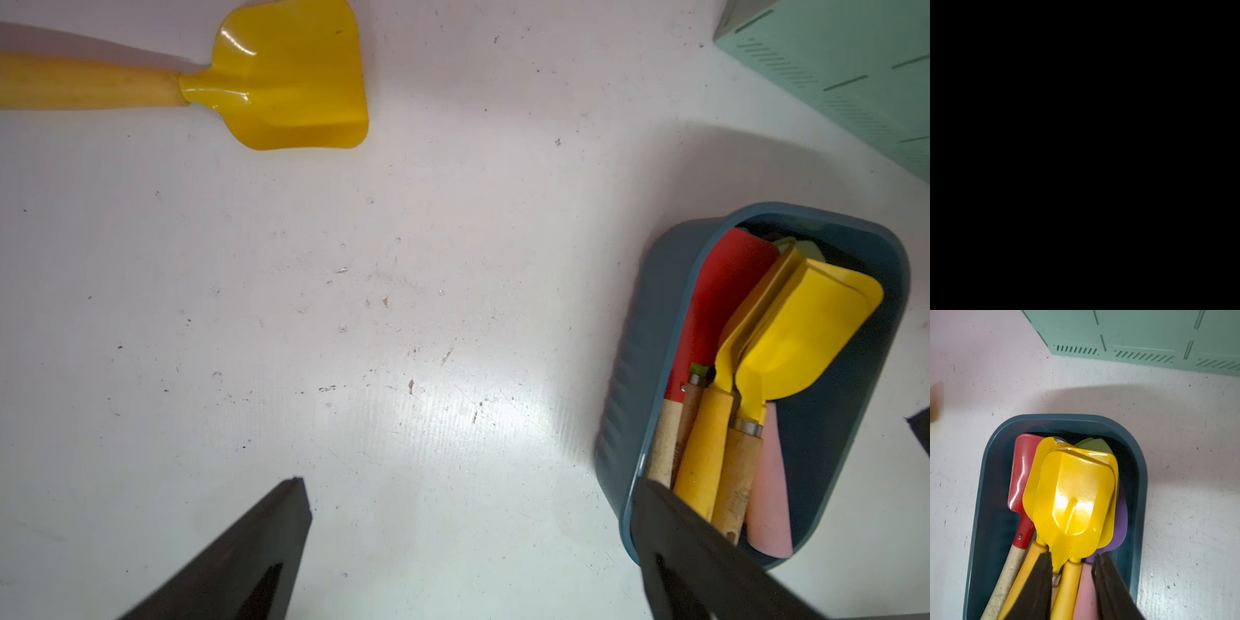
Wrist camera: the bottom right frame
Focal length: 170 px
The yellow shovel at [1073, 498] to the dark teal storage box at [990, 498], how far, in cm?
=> Looks like 10.6 centimetres.
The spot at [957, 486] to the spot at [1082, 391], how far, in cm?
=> Looks like 25.2 centimetres.
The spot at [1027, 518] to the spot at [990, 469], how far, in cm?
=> Looks like 6.6 centimetres.
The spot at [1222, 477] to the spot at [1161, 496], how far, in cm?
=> Looks like 5.6 centimetres.
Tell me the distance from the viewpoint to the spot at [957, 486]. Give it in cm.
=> The camera is 28.4 centimetres from the spot at [957, 486].
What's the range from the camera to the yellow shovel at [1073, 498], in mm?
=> The depth is 156 millimetres.
